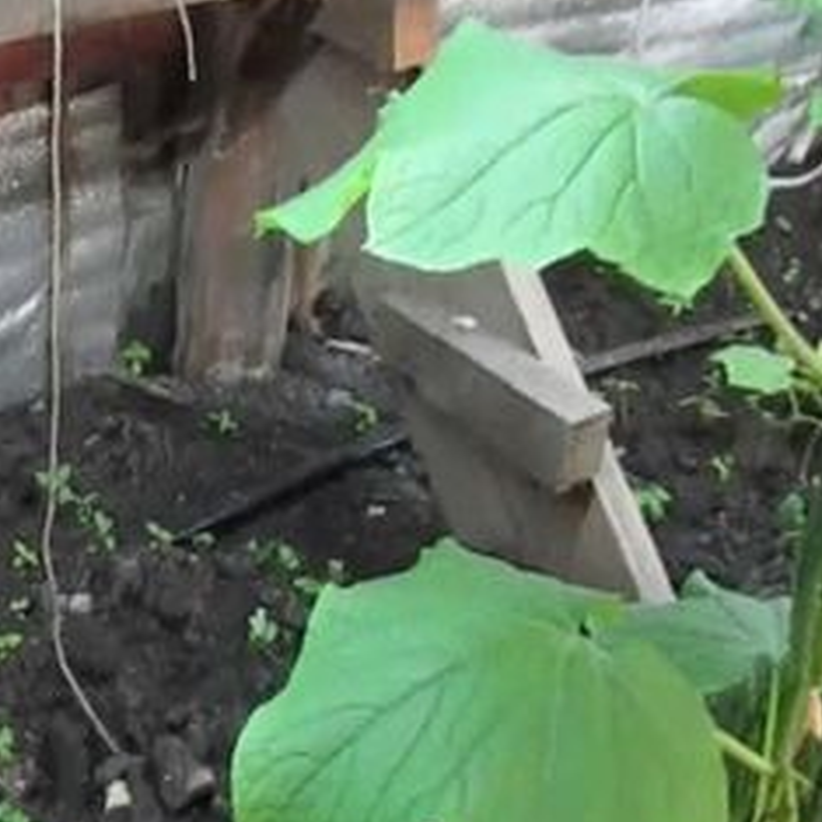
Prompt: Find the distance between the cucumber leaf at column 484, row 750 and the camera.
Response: The range from the camera to the cucumber leaf at column 484, row 750 is 1.24 meters.

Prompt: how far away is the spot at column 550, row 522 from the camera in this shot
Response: Judging by eye, the spot at column 550, row 522 is 1.85 meters from the camera.

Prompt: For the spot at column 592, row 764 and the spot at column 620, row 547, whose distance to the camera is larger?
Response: Between the spot at column 592, row 764 and the spot at column 620, row 547, the one lying at greater depth is the spot at column 620, row 547.

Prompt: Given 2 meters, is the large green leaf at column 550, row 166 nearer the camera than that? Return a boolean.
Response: True

